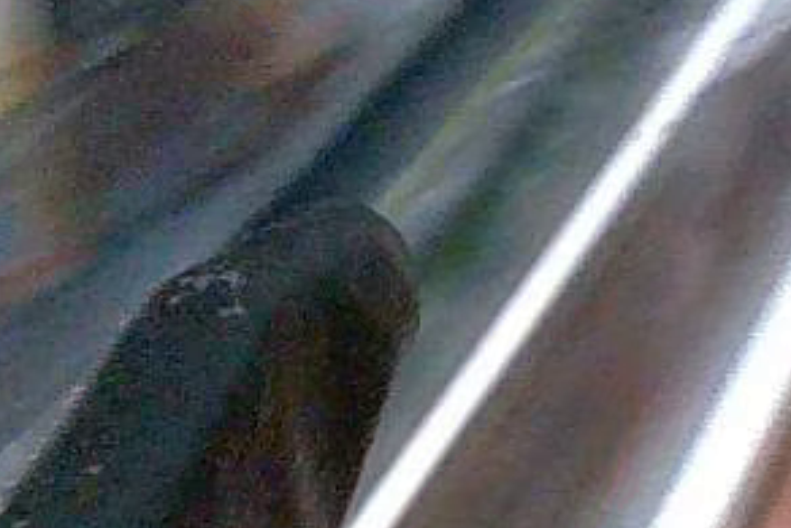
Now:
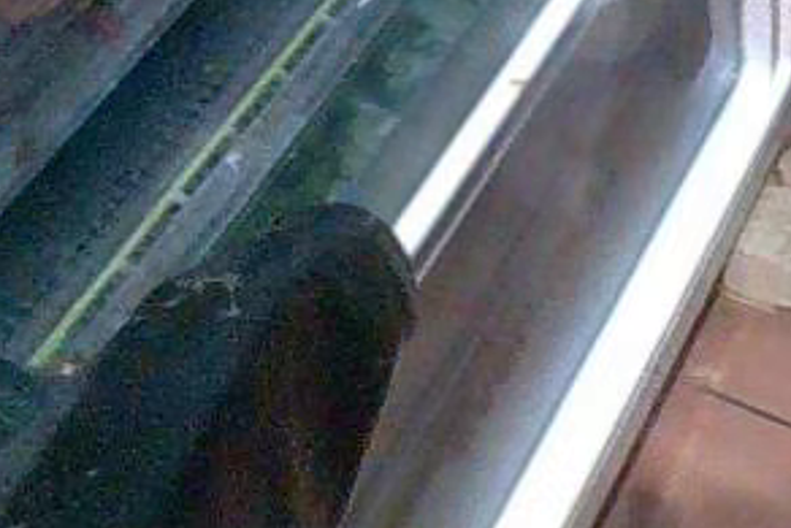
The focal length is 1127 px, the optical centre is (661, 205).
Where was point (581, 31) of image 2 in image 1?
[701, 105]
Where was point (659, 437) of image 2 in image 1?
[773, 522]
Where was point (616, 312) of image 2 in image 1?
[731, 393]
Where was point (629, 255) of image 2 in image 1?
[742, 340]
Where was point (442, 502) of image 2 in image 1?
out of view
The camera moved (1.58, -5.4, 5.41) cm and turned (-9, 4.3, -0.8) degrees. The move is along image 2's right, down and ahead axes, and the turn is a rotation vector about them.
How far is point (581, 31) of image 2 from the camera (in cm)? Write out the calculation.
In image 1: (701, 105)
Lens distortion: small
With the camera's turn undone = (701, 105) rotated by (9, -4.3, 0.8) degrees = (619, -78)
Disparity in y = -78 - 31 = -109 px
Pixels from centre = -78 - 205 = -283 px
Depth = (focal length × move down - pixels from centre × move ahead) / disparity = (1127 × (-5.4) - (-283) × 5.41) / (-109) = (-6085.8 - (-1531.03)) / (-109) = -4554.77 / (-109) = 41.8 cm
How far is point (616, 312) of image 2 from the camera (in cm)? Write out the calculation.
In image 1: (731, 393)
Lens distortion: small
With the camera's turn undone = (731, 393) rotated by (9, -4.3, 0.8) degrees = (644, 214)
Disparity in y = 214 - 312 = -98 px
Pixels from centre = 214 - 205 = 9 px
Depth = (focal length × move down - pixels from centre × move ahead) / disparity = (1127 × (-5.4) - 9 × 5.41) / (-98) = (-6085.8 - 48.69) / (-98) = -6134.49 / (-98) = 62.6 cm
